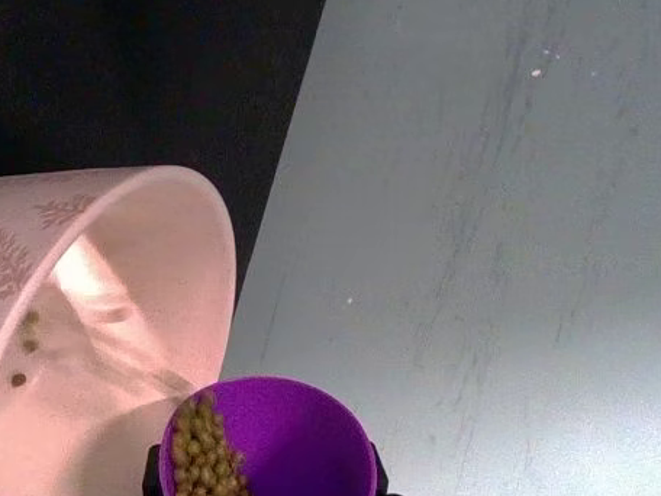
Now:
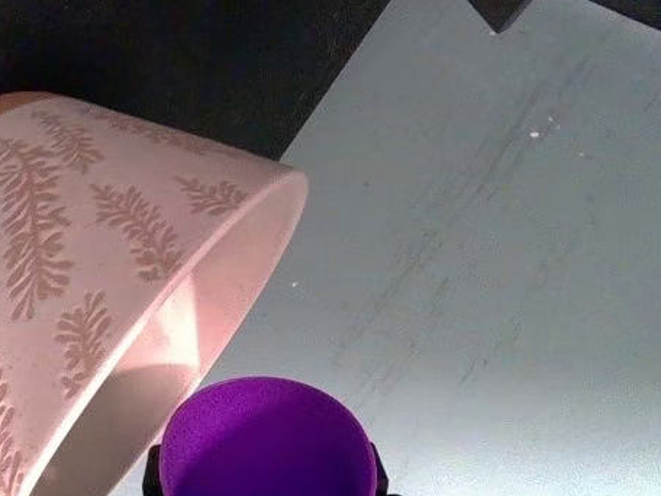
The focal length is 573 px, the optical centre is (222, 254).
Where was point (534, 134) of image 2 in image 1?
[535, 72]
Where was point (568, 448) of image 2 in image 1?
out of view
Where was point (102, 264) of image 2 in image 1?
out of view
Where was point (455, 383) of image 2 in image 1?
[550, 346]
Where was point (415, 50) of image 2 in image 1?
[387, 38]
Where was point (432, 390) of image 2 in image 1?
[528, 361]
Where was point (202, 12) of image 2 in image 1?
[98, 68]
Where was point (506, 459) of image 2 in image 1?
[638, 410]
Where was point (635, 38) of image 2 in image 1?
out of view
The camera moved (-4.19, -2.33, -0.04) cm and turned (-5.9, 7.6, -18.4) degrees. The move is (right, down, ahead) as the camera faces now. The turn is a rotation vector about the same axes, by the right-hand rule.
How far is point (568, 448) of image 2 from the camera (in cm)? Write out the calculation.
Match in image 1: out of view, so can't triangulate
Estimated depth ~ 66.6 cm
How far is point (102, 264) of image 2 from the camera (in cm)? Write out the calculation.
Match in image 1: out of view, so can't triangulate
Estimated depth ~ 10.8 cm
